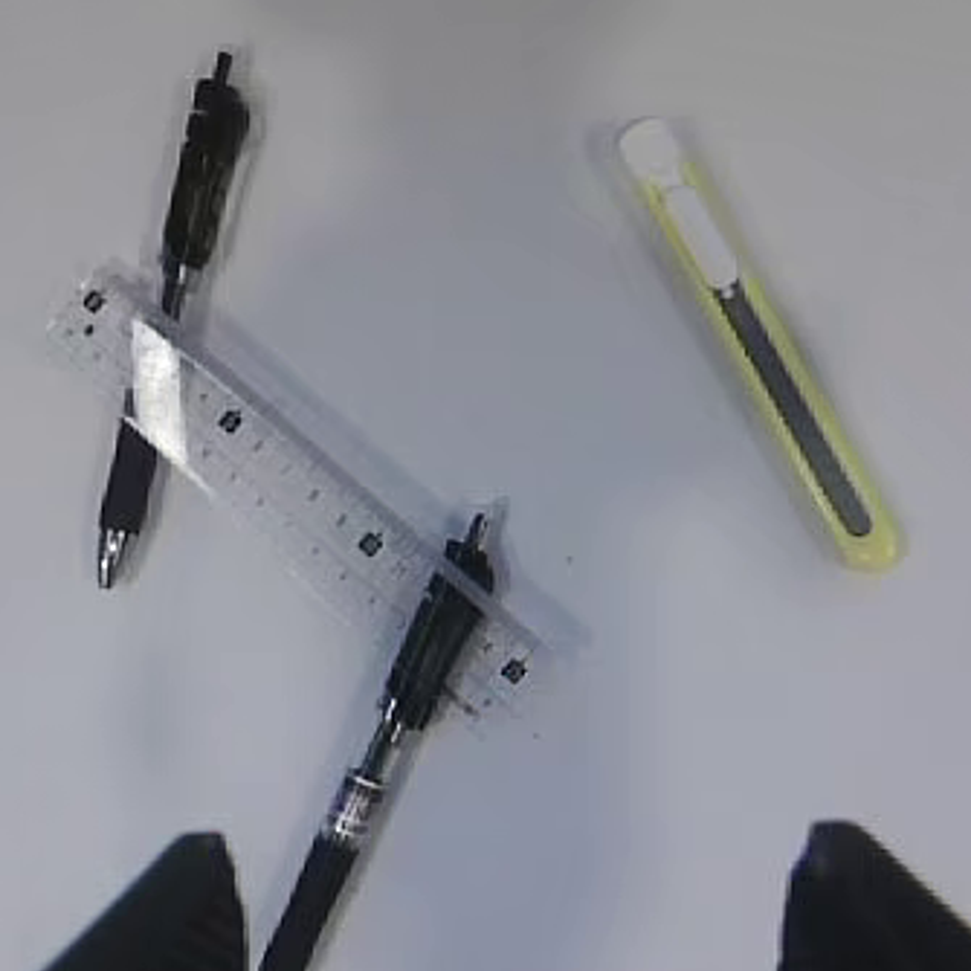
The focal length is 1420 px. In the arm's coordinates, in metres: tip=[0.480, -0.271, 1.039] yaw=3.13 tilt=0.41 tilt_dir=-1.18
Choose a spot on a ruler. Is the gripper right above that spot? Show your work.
Ruler: at (210, 410)
Where the gripper would land: (645, 621)
Error right in the picture: about -0.114 m
Error up in the picture: about 0.056 m
Picture right, in the arm's axes = (cos(yaw), sin(yaw)) = (cos(3.13), sin(3.13)) = (-1.000, 0.012)
Picture up, in the arm's axes = (-sin(yaw), cos(yaw)) = (-0.012, -1.000)
Move = error right * picture right + error up * picture up = -0.114 * (-1.000, 0.012) + 0.056 * (-0.012, -1.000) = (0.113, -0.057) m
Target = tip + move = (0.480, -0.271) + (0.113, -0.057) = (0.593, -0.328) m
Length of the move = sqrt(0.113^2 + (-0.057)^2) = 0.127 m
Lined up (within 0.02 m)? 0.127 >= 0.02, so no
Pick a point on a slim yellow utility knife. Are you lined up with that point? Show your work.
Slim yellow utility knife: at (795, 410)
Where the gripper would land: (645, 621)
Error right in the picture: about 0.038 m
Error up in the picture: about 0.053 m
Picture right, in the arm's axes = (cos(yaw), sin(yaw)) = (cos(3.13), sin(3.13)) = (-1.000, 0.012)
Picture up, in the arm's axes = (-sin(yaw), cos(yaw)) = (-0.012, -1.000)
Move = error right * picture right + error up * picture up = 0.038 * (-1.000, 0.012) + 0.053 * (-0.012, -1.000) = (-0.039, -0.053) m
Target = tip + move = (0.480, -0.271) + (-0.039, -0.053) = (0.441, -0.324) m
Length of the move = sqrt((-0.039)^2 + (-0.053)^2) = 0.066 m
Lined up (within 0.02 m)? 0.066 >= 0.02, so no
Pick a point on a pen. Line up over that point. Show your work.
Pen: at (442, 624)
Where the gripper would land: (645, 621)
Error right in the picture: about -0.051 m
Error up in the picture: about -0.001 m
Picture right, in the arm's axes = (cos(yaw), sin(yaw)) = (cos(3.13), sin(3.13)) = (-1.000, 0.012)
Picture up, in the arm's axes = (-sin(yaw), cos(yaw)) = (-0.012, -1.000)
Move = error right * picture right + error up * picture up = -0.051 * (-1.000, 0.012) + (-0.001) * (-0.012, -1.000) = (0.051, 0.000) m
Target = tip + move = (0.480, -0.271) + (0.051, 0.000) = (0.531, -0.271) m
Length of the move = sqrt(0.051^2 + 0.000^2) = 0.051 m
Lined up before the move (within 0.02 m)? 0.051 >= 0.02, so no
